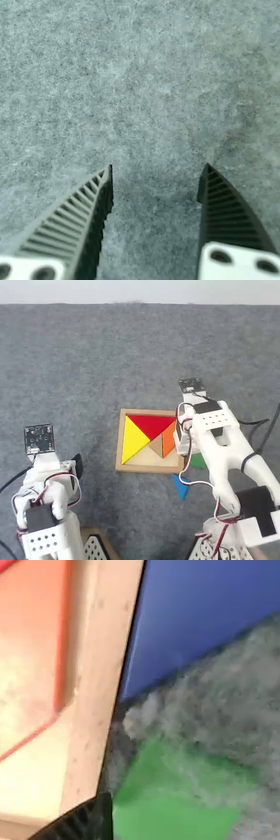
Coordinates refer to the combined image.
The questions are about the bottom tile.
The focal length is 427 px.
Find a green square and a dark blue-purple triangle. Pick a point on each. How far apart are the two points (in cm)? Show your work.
Green square: pixel (181, 803), depth ≈ 13.0 cm
Dark blue-purple triangle: pixel (223, 580), depth ≈ 10.1 cm
Offset across the image ≈ 5.7 cm
Depth offset = 13.0 − 10.1 = 2.9 cm
Total distance = √(offset across the image² + depth offset²) = √(5.7² + 2.9²) = 6.4 cm
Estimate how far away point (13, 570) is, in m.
0.098
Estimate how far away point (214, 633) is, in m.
0.107
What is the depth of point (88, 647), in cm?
10.7
